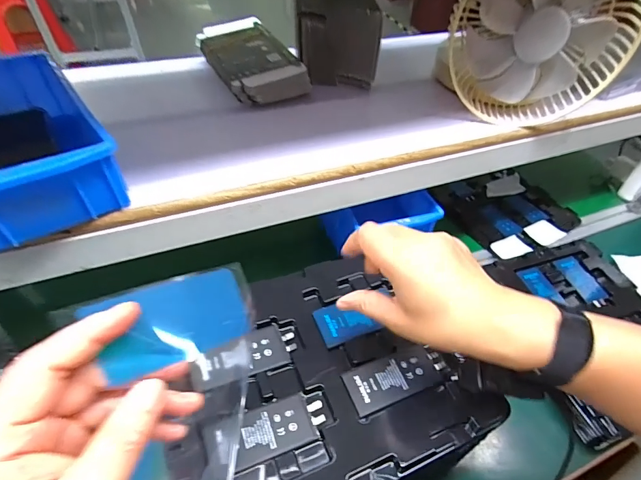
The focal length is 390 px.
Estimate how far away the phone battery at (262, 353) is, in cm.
35.3
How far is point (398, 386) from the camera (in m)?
0.353
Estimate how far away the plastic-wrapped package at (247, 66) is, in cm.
49.6
